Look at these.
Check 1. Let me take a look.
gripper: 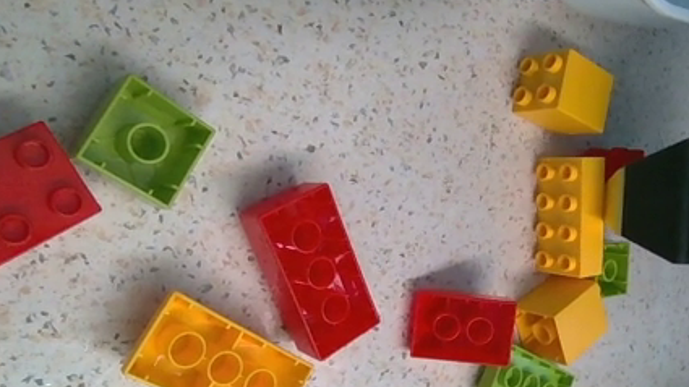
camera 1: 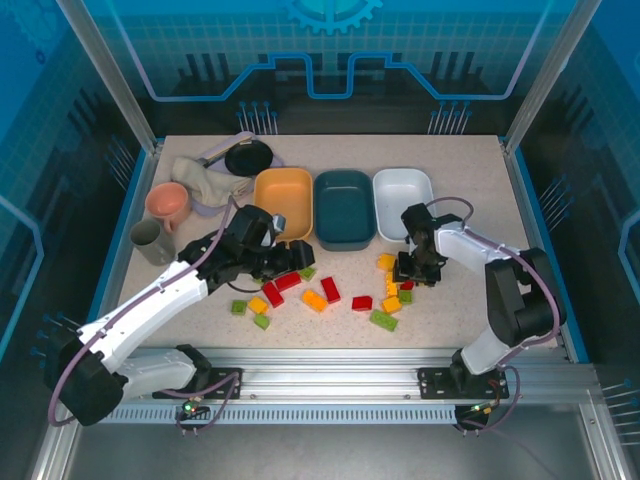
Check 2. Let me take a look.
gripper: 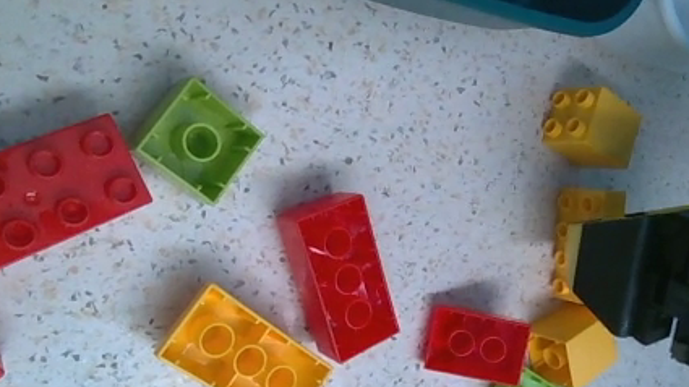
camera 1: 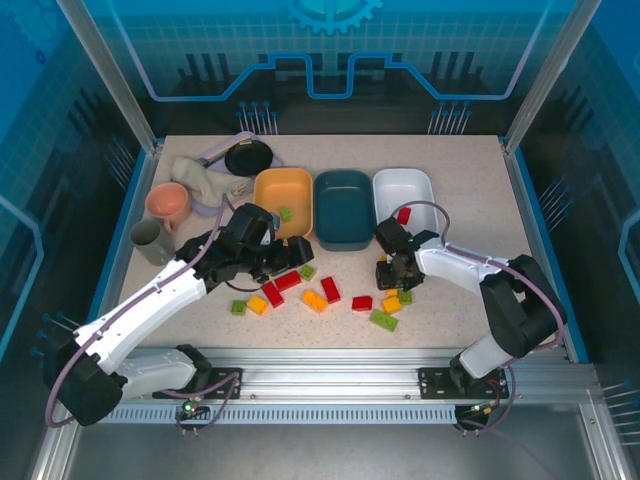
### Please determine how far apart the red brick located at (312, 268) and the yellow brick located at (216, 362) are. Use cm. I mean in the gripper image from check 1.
approx. 5 centimetres

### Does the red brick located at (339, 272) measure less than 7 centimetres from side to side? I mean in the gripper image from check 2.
yes

